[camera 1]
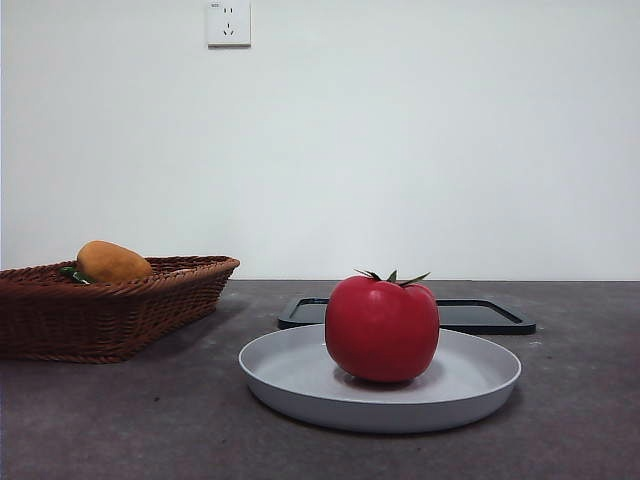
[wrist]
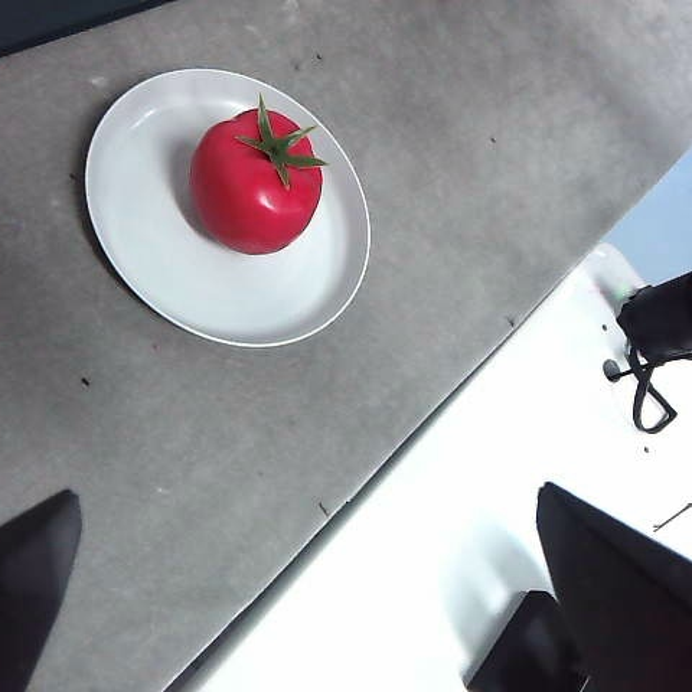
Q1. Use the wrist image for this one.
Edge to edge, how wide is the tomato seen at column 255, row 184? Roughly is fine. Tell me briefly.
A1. To grasp the tomato seen at column 255, row 184, the gripper must open about 8 cm.

